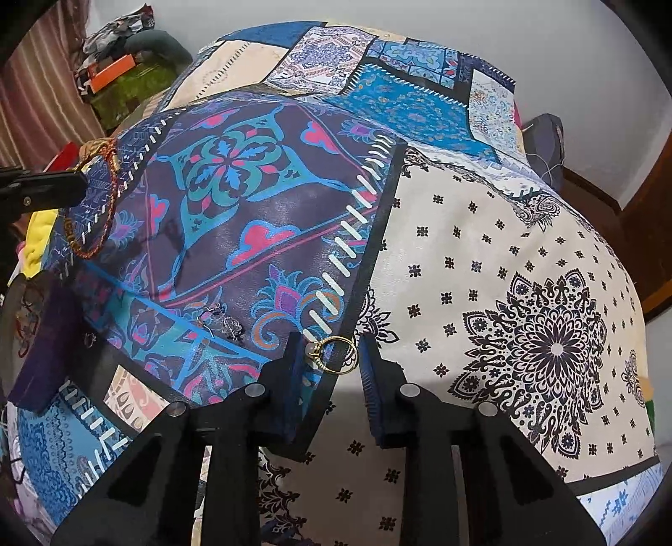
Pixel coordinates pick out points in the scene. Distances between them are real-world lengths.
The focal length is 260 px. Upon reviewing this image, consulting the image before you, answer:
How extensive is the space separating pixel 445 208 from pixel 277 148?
112 millimetres

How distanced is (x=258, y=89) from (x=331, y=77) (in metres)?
0.193

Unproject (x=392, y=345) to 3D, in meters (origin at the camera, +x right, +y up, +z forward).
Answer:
(0.031, -0.033, 0.119)

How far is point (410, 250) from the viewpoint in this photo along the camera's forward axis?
0.130 meters

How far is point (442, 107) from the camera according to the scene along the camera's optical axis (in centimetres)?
36.2

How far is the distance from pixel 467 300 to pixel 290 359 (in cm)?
9.2

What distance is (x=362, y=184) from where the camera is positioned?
142 millimetres

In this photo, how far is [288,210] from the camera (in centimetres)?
13.8

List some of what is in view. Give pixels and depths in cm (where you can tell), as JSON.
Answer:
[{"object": "dark purple box", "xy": [42, 349]}, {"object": "thin gold ring", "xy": [336, 356]}, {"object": "bedspread", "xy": [504, 252], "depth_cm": 12.4}]

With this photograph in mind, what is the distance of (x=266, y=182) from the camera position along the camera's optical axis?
14.3 cm

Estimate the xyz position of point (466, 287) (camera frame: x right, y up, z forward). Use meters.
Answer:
(0.073, -0.005, 0.122)

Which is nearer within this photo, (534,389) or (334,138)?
(534,389)

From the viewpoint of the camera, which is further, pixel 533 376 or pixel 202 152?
pixel 202 152

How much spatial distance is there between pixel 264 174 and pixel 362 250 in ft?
0.245

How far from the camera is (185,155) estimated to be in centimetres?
16.0

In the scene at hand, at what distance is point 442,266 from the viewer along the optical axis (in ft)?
0.414

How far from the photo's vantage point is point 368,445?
0.317 feet

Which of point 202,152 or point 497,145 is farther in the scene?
point 497,145
